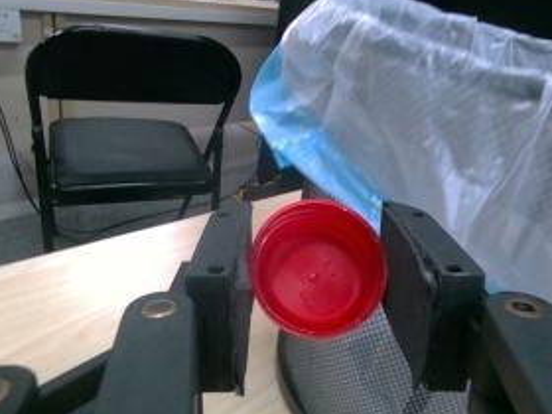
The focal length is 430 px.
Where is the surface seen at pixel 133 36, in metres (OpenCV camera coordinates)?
(-0.269, -0.320, 0.799)

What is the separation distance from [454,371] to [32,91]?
961mm

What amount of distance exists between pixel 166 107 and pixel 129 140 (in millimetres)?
439

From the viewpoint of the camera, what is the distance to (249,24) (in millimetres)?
1653

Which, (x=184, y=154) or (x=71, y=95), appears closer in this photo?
(x=71, y=95)

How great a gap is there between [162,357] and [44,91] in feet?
3.099

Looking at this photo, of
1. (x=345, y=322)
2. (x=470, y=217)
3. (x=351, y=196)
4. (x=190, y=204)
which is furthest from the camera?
(x=190, y=204)

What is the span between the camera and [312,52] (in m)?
0.201

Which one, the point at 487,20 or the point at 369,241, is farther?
the point at 487,20

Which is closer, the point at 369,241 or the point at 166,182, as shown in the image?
the point at 369,241

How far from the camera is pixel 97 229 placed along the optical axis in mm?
1405

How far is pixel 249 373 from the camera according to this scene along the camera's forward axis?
1.115 ft

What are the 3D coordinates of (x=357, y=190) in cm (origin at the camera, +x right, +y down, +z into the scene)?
(3.4, -0.7, 18.0)

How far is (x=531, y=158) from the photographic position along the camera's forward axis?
0.460 ft

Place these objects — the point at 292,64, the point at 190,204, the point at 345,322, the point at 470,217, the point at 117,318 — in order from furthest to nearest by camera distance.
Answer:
1. the point at 190,204
2. the point at 117,318
3. the point at 292,64
4. the point at 470,217
5. the point at 345,322

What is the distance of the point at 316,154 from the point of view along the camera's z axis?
7.82 inches

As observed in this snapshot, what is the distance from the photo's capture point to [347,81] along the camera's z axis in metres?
0.181

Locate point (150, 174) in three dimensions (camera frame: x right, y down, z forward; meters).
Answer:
(-0.304, -0.079, 1.033)

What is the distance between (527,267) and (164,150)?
1083 mm

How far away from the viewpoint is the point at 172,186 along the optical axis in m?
1.055

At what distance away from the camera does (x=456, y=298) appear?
0.073 metres

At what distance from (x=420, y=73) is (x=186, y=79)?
843mm

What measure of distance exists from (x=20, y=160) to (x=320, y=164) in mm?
1479
